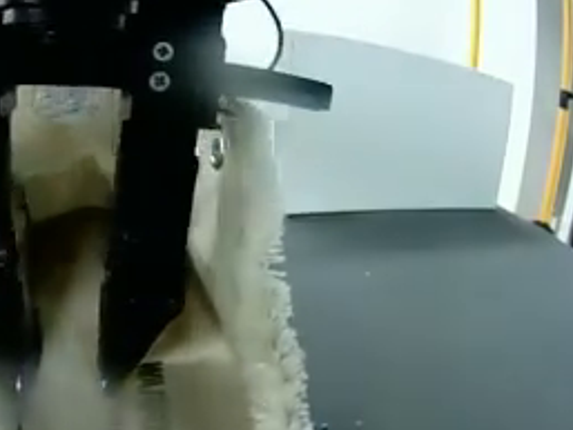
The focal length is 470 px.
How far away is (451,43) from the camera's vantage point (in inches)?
76.60

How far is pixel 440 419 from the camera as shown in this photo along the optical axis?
0.167 m

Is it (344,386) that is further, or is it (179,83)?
(344,386)

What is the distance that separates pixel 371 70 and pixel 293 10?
1.420m

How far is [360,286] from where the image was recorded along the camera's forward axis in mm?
267

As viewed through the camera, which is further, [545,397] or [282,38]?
[282,38]

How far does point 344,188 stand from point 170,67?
0.962 ft

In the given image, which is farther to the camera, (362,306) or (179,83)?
(362,306)

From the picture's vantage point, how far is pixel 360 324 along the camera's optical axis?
228mm

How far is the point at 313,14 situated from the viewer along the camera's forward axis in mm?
1664

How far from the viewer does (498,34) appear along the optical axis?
1941mm

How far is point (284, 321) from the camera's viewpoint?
0.339ft

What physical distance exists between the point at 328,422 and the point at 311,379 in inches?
0.99

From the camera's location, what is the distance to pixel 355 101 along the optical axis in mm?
364

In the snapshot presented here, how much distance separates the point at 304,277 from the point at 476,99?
28.7 cm

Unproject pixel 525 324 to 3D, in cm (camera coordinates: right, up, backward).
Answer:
(14.8, -5.4, -25.4)

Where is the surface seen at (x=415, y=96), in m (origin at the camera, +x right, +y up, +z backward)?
(0.115, 0.105, -0.392)

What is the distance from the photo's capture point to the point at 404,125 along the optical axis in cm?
39.6

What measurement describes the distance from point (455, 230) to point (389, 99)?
12.2 centimetres

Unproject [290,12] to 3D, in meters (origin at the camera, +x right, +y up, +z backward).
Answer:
(0.059, 0.745, -1.627)

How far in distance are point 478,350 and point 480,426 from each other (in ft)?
0.192

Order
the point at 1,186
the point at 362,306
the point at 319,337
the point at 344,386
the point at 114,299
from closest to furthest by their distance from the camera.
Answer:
the point at 1,186
the point at 114,299
the point at 344,386
the point at 319,337
the point at 362,306

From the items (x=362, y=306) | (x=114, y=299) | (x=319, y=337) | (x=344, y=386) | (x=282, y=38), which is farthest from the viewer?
(x=282, y=38)
